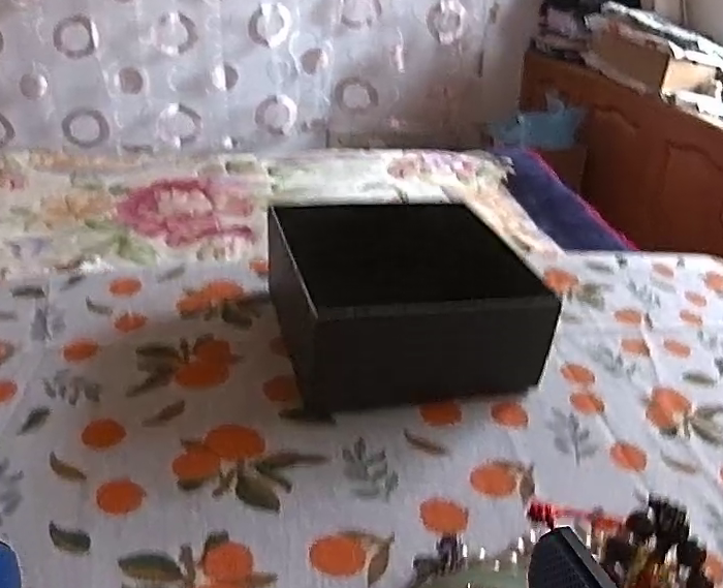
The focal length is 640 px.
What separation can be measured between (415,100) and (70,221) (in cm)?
147.5

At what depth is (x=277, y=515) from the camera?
246mm

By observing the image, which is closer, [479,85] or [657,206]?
[657,206]

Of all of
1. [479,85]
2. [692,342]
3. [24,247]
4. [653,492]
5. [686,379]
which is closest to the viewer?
[653,492]

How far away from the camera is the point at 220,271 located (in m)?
0.42

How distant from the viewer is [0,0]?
1677 millimetres

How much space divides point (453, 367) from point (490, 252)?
0.10 metres

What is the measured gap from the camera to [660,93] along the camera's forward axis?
168.3 cm

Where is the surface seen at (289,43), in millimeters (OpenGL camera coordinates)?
(-225, 864, -2063)

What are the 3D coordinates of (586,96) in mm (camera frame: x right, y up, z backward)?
(770, 674, -1996)

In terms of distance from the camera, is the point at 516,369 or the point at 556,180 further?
the point at 556,180

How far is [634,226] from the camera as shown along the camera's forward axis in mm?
1845

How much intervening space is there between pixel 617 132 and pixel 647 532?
6.255 feet

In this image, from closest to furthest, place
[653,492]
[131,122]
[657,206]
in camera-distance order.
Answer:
[653,492], [657,206], [131,122]

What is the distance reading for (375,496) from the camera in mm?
261

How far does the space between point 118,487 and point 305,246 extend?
0.19m

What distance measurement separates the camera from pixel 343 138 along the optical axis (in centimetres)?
228.0

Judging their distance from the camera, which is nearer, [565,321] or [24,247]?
[565,321]

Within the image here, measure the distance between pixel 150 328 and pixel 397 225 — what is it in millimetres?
163

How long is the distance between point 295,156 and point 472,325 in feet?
4.01

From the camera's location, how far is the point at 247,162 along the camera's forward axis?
140.8cm

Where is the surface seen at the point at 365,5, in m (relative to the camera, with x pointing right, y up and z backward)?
(0.037, 1.002, -2.054)

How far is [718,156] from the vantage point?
1.49m
